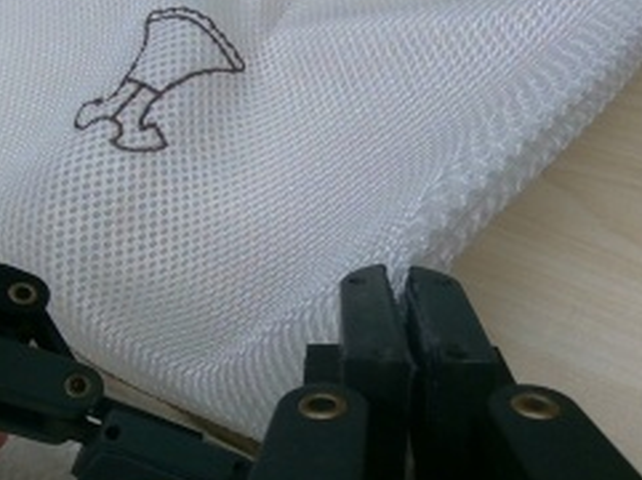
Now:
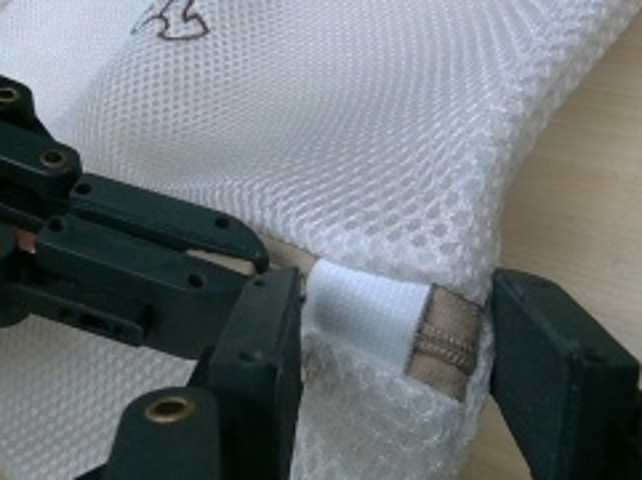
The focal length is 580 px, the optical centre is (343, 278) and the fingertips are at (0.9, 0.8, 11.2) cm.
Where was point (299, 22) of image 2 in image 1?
[261, 145]
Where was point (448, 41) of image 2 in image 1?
[405, 172]
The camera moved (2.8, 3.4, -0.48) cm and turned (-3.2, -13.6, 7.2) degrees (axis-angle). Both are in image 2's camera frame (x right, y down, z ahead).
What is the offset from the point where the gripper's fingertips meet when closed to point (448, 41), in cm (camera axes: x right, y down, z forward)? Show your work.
In image 1: (405, 172)
Lens distortion: small
Without the rotation = (405, 172) rotated by (3.2, 13.6, -7.2) degrees = (535, 115)
Parallax in x = 535 - 448 = 87 px
Pixels from centre = 535 - 343 = 192 px
Depth = (focal length * move right - pixels from centre * move ahead) / parallax = (580 * 2.8 - 192 * (-0.48)) / 87 = (1624 - (-92.16)) / 87 = 1716.16 / 87 = 19.7 cm
Right of the camera = (x - centre x) * depth / focal length = (448 - 343) * 19.7 / 580 = 3.6 cm
Down from the camera = (y - centre y) * depth / focal length = (41 - 278) * 19.7 / 580 = -8.0 cm
Offset = (right, down, depth) - fingertips = (3.6, -8.0, 19.7) - (0.9, 0.8, 11.2) = (2.7, -8.8, 8.5) cm
Between the fingers? no
